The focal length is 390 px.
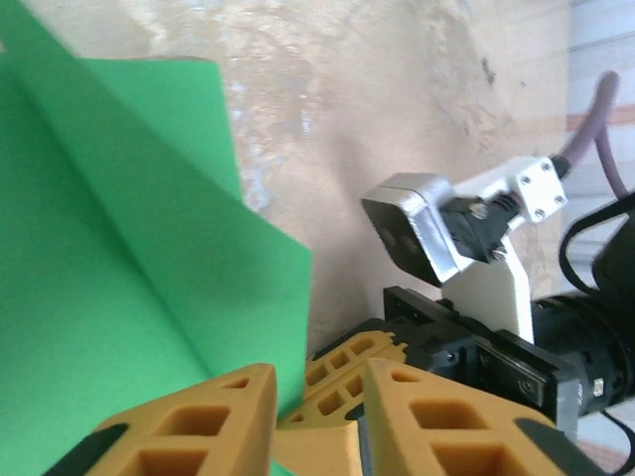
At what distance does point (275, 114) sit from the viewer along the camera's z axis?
0.163m

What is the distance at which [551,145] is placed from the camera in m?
0.506

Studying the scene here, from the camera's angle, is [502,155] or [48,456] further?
[502,155]

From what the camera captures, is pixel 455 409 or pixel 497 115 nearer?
pixel 455 409

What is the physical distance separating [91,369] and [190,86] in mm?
97

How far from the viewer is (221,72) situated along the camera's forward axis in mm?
144

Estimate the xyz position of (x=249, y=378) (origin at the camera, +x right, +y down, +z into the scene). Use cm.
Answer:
(-1.4, 3.0, 8.1)

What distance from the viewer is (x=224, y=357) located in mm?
133

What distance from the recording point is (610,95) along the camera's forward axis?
16.2 centimetres

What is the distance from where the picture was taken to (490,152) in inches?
13.66

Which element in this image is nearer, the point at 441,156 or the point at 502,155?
the point at 441,156

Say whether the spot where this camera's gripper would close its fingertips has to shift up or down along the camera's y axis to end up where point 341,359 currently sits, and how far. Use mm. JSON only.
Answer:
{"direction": "down", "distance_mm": 21}

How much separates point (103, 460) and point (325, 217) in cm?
14.4

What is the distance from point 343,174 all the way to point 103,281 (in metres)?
0.122

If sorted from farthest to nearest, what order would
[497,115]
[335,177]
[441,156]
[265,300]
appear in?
1. [497,115]
2. [441,156]
3. [335,177]
4. [265,300]

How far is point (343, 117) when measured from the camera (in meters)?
0.196

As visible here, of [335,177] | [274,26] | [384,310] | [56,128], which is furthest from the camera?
[384,310]

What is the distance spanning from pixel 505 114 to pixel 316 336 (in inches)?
12.22

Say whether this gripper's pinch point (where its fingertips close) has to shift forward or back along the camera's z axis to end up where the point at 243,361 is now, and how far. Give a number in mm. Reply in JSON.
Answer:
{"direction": "forward", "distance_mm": 40}

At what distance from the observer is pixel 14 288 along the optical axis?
10.0cm

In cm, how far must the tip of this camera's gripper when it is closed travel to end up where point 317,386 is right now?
7.1

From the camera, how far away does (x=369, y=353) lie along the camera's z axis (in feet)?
0.533

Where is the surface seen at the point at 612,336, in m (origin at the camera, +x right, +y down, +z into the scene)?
(0.136, 0.046, 0.174)

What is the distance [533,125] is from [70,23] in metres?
0.472

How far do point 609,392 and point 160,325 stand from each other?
0.192 meters

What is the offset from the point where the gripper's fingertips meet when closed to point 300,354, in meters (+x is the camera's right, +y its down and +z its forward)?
(-0.006, 0.009, 0.046)

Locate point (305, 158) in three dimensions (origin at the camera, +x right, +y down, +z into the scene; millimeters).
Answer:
(-4, -35, 177)
